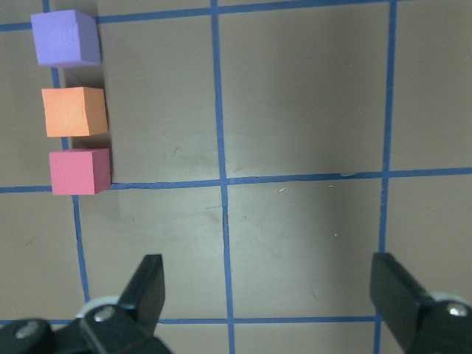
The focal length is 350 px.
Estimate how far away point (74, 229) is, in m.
0.553
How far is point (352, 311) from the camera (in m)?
0.556
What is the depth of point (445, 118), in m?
0.487
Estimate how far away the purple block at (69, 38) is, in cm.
43.2
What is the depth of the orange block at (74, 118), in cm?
45.2
